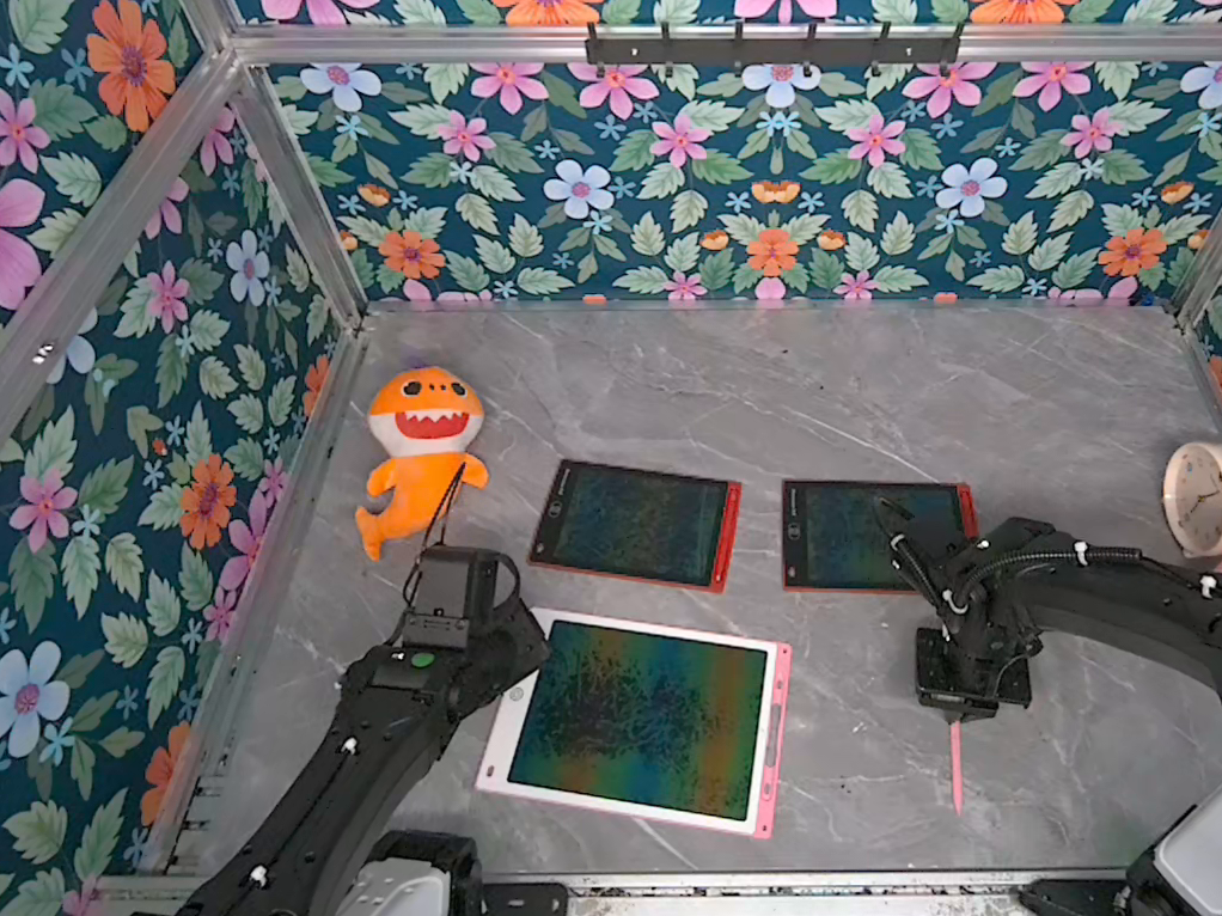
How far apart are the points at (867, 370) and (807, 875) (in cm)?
60.2
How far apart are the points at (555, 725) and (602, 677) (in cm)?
6.4
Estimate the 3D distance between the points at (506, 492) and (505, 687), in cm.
30.2
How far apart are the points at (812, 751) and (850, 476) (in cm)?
32.7
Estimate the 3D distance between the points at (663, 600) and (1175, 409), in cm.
69.4
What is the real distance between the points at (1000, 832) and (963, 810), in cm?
3.7
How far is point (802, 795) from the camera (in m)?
0.829
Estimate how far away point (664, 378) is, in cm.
115.4
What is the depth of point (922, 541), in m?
0.752
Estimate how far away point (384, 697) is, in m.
0.587
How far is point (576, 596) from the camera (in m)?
0.956
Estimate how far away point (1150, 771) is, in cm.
84.2
